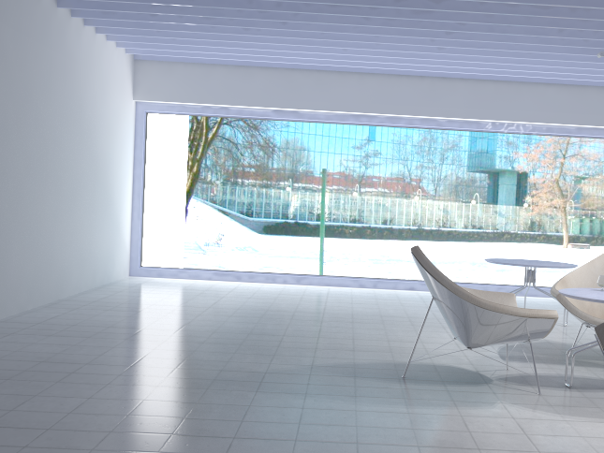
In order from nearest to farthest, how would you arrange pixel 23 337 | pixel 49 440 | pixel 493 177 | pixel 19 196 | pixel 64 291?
pixel 49 440 → pixel 23 337 → pixel 19 196 → pixel 64 291 → pixel 493 177

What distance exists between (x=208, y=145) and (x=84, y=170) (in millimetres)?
3479

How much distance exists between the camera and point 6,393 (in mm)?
3992

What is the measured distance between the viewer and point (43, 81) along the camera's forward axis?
22.4 ft

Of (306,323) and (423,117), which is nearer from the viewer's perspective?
(306,323)

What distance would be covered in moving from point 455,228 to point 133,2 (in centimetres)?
590

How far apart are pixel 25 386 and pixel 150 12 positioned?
3835 mm

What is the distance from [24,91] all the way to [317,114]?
3862 millimetres

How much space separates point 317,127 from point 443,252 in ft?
7.84

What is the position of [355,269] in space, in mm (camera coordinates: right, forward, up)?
(727, 11243, -579)

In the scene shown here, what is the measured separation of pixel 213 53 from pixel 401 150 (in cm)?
319

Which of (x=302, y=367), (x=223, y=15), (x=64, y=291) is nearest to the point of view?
(x=302, y=367)

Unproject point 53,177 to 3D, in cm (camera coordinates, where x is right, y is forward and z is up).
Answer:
(-207, 716, 41)

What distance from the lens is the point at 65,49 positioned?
24.0 ft

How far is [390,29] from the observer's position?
7263mm

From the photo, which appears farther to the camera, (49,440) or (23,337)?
(23,337)

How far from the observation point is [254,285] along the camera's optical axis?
9297 mm

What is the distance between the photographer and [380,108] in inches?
370

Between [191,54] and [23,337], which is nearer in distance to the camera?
[23,337]

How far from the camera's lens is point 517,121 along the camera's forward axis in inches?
367

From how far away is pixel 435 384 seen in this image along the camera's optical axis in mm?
4541

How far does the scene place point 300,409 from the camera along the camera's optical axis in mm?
3881

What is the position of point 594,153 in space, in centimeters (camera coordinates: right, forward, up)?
(396, 1102, 100)
